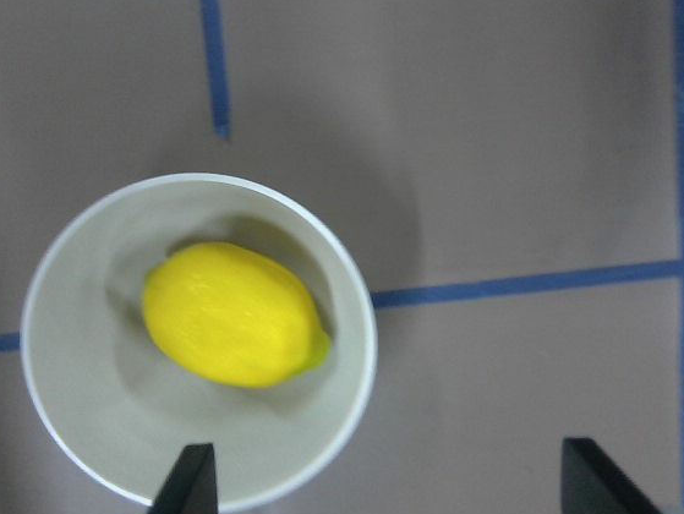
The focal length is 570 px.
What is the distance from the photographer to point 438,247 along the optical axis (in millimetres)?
307

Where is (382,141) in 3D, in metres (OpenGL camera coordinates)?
(0.021, 0.061, -0.299)

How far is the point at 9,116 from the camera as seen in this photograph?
0.978ft

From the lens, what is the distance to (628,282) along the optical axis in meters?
0.309

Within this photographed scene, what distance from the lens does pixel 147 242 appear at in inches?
11.25

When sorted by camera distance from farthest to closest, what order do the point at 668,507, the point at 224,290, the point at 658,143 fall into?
the point at 668,507
the point at 658,143
the point at 224,290

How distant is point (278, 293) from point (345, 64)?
0.410ft

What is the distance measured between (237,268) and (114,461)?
0.105 meters

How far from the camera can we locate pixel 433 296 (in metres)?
0.311

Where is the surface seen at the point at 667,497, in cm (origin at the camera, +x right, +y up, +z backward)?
(18.8, -13.9, -32.9)

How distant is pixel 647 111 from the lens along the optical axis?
0.970 ft

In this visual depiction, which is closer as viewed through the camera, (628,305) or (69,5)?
(69,5)

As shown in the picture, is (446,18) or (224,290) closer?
(224,290)

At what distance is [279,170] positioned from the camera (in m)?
0.302

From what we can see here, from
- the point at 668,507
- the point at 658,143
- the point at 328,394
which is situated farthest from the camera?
the point at 668,507

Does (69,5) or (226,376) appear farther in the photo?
(69,5)

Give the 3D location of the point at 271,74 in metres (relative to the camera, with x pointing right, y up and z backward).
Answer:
(-0.037, 0.095, -0.294)

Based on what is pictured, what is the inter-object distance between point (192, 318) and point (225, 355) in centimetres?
2.2

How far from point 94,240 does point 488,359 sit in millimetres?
211

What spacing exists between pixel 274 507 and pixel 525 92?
0.883 feet

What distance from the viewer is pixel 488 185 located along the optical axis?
0.302 metres

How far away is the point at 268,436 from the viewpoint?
0.291 metres

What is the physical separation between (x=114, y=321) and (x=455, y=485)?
0.209 m
